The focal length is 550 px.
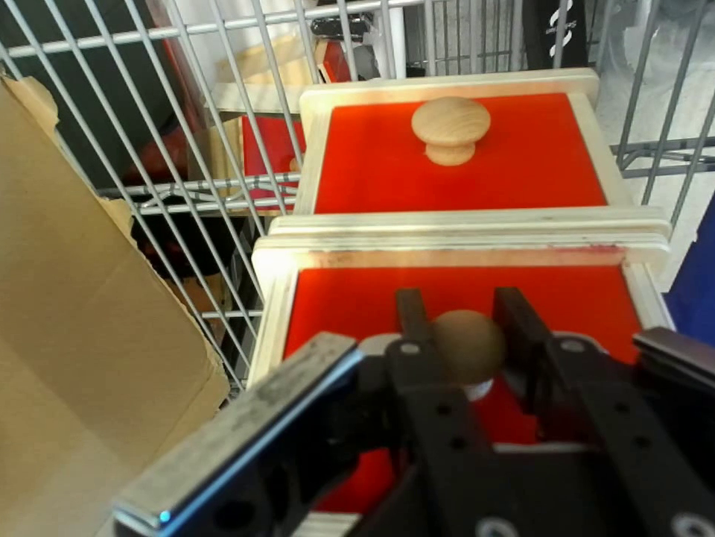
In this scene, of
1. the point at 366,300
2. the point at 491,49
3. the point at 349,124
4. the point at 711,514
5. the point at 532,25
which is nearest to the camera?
the point at 711,514

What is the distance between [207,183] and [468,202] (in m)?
0.216

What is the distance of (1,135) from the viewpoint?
296mm

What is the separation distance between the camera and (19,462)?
0.336 metres

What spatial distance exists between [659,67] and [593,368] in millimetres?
748

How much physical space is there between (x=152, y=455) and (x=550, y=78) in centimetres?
38.2

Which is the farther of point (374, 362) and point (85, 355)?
point (85, 355)

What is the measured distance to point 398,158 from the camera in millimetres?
244

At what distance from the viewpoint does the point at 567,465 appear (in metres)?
0.094

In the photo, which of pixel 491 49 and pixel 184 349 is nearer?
pixel 184 349

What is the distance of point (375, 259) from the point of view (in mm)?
204

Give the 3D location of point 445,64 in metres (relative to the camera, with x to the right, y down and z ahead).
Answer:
(0.150, -0.347, 0.927)

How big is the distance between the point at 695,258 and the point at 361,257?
0.821 ft

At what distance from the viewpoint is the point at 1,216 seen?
30.3 cm

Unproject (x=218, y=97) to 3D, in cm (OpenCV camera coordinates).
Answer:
(-16.0, -19.7, 63.1)

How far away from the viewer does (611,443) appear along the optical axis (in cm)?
9.0

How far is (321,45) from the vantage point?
0.678m

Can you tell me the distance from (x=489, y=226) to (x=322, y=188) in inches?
3.15

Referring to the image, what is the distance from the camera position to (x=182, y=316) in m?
0.430

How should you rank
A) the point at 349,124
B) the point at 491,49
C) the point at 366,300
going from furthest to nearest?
the point at 491,49 → the point at 349,124 → the point at 366,300

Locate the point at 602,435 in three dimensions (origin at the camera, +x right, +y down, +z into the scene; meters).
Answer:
(0.042, 0.028, 0.092)

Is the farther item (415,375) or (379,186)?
(379,186)

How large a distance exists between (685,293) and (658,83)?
0.494 meters
